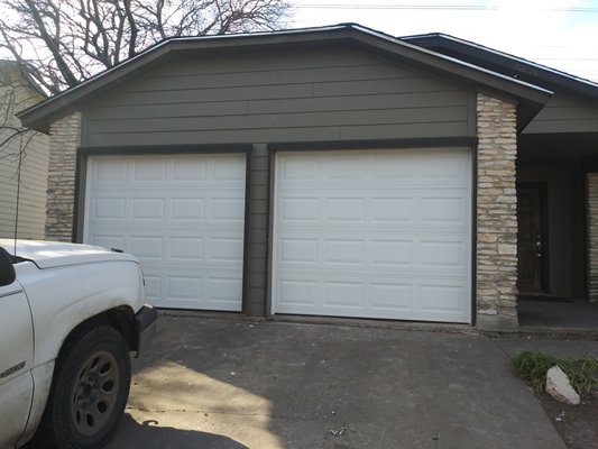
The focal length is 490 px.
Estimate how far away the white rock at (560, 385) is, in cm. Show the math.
Edges: (551, 366), (575, 405)
True size ≈ 37.9 cm
Apparent size = √((575 - 551)² + (405 - 366)²) = 46 px
Distance = focal length · true size / apparent size = 490 · 37.9 / 46 = 403.7 cm
